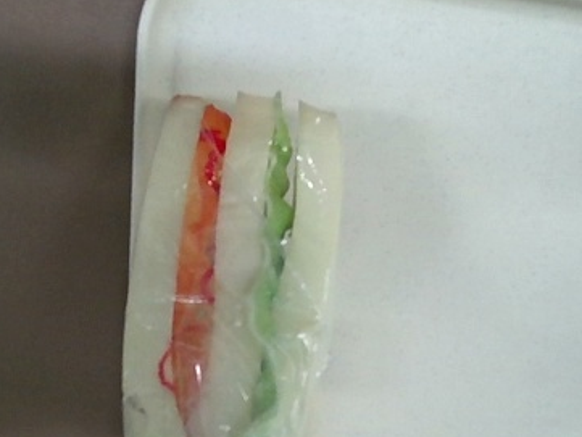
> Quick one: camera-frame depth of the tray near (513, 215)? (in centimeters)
Approximately 23.6cm.
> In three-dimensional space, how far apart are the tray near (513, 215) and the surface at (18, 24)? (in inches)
They're about 7.3in apart.
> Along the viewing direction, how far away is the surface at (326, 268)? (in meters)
It's 0.148m away.
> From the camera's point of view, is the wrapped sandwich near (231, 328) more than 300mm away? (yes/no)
No.
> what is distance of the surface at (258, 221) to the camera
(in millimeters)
Depth: 149mm.
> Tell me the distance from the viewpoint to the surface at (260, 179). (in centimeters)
About 15.3cm from the camera.
